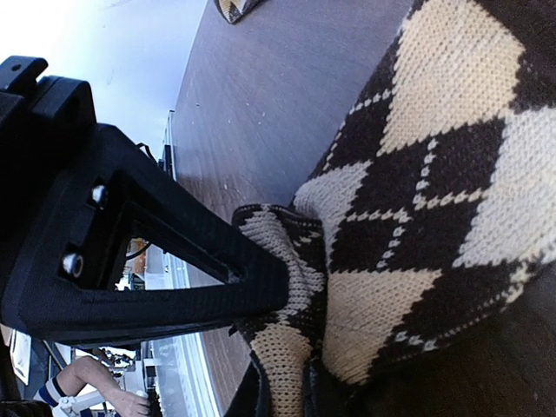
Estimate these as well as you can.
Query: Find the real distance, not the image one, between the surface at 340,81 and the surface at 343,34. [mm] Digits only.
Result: 20
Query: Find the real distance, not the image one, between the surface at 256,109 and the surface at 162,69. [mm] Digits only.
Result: 458
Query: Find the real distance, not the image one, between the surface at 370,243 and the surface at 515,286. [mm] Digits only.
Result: 40
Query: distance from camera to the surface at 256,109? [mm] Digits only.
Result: 160
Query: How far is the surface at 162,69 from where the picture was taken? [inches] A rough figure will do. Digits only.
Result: 20
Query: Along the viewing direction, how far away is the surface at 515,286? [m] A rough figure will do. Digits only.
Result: 0.04
